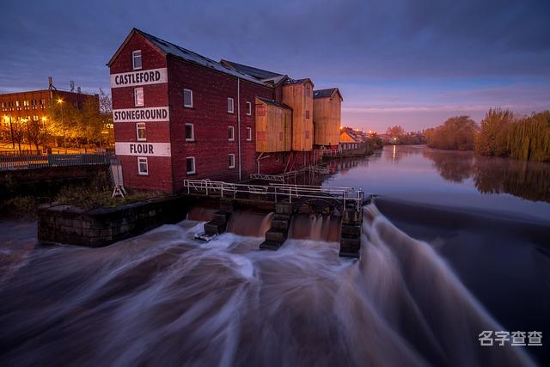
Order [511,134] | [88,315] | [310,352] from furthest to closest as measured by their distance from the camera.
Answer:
[511,134]
[88,315]
[310,352]

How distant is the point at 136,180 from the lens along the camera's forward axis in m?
19.6

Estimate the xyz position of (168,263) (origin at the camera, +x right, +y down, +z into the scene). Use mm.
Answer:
(-4575, 3418, 12664)

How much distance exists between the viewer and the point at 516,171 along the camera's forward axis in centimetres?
3988

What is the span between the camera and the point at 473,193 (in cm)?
2553

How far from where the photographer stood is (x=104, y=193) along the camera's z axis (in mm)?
17438

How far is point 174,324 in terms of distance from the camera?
869 cm

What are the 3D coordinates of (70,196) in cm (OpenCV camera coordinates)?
(-1180, 75, 1712)

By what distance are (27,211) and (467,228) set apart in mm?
27002

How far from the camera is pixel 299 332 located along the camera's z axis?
8.34 metres

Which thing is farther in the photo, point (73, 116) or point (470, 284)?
point (73, 116)

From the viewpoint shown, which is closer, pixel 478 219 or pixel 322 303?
pixel 322 303

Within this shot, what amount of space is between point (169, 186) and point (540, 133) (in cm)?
6487

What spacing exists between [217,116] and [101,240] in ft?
38.8

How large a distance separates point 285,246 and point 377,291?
16.0 ft

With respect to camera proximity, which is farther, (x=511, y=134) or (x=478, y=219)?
(x=511, y=134)

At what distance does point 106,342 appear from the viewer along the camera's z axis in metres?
7.95

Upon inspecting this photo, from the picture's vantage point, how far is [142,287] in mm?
10727

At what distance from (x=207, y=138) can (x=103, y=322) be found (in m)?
14.3

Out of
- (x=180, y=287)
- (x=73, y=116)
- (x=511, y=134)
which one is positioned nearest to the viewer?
(x=180, y=287)

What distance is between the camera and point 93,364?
7.19 meters

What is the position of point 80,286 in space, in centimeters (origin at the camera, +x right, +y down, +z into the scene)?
(-709, 376, 1079)

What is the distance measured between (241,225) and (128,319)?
7893 mm
